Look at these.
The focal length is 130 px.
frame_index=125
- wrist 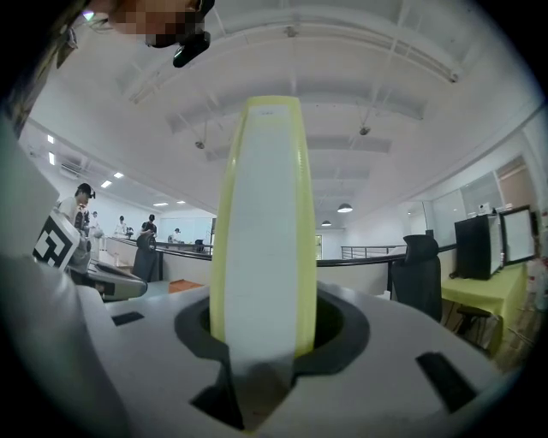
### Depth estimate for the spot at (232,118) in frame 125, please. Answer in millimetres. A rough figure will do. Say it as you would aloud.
Two thousand two hundred sixty-two millimetres.

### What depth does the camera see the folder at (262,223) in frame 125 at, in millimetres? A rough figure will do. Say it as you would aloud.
Sixty-eight millimetres.

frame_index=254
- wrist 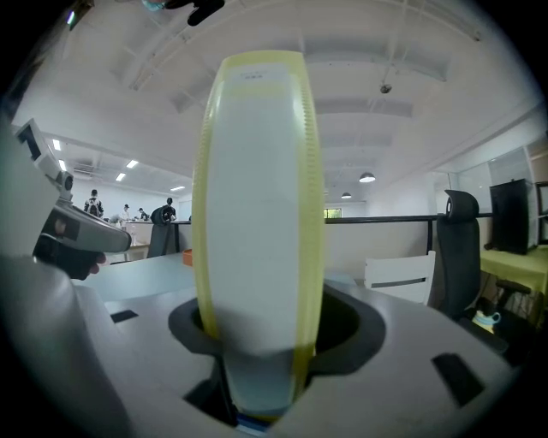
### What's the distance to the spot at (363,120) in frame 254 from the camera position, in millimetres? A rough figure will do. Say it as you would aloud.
Two thousand four hundred seventy millimetres.

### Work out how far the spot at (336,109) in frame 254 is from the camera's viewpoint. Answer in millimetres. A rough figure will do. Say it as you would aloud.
Two thousand three hundred ninety-seven millimetres.

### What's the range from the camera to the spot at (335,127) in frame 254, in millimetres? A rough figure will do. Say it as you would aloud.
Two thousand nine hundred forty-nine millimetres.

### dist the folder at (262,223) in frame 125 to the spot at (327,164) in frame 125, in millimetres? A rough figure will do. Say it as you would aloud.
Four thousand two hundred ninety-one millimetres.

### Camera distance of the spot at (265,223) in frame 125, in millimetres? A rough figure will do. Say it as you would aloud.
Sixty-eight millimetres.

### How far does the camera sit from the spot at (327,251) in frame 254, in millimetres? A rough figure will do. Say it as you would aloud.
Six hundred thirty-six millimetres.

